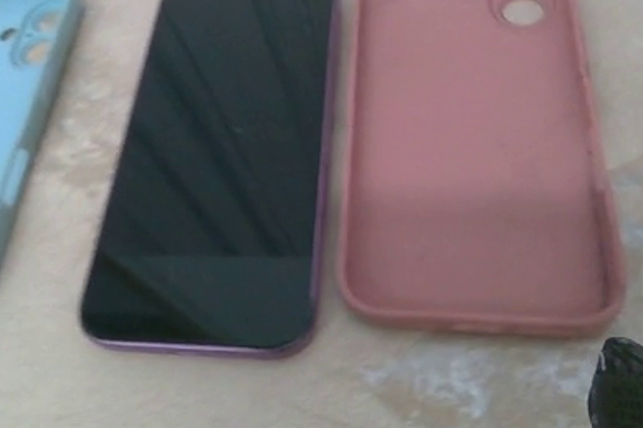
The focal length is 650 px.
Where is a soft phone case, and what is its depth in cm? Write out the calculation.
Position in the image: (478, 225)
Opposite edges: (349, 131), (597, 131)
Apparent size = 597 - 349 = 248 px
Actual size ≈ 7.6 cm
Depth = focal length × actual size / apparent size = 650 × 7.6 / 248 = 19.9 cm
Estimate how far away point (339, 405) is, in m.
0.170
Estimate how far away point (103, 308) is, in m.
0.192
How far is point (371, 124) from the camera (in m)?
0.217
